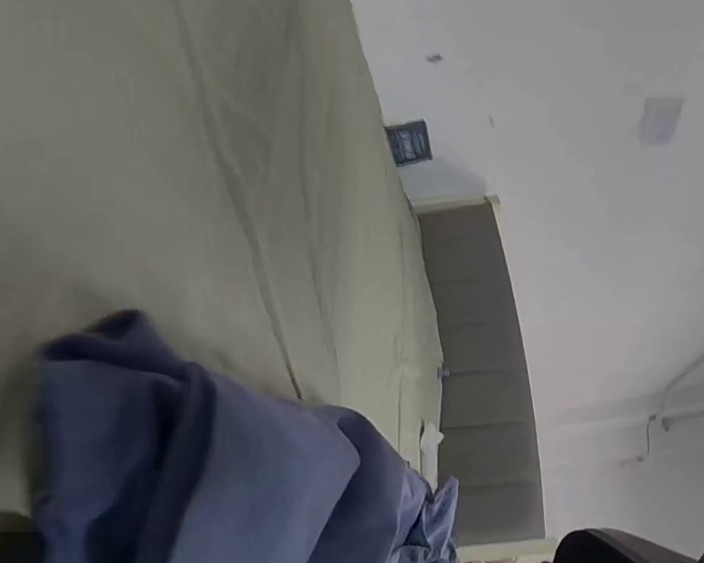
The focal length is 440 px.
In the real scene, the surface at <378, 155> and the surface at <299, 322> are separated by 610 millimeters, point to point.
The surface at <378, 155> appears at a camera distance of 802 millimeters.
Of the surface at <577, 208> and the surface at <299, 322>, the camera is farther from the surface at <577, 208>.
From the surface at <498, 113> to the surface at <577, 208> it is 642 millimeters.
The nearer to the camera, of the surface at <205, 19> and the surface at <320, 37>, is the surface at <205, 19>.
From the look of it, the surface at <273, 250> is 227 millimeters from the camera.
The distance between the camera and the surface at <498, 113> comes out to 1286 millimeters.
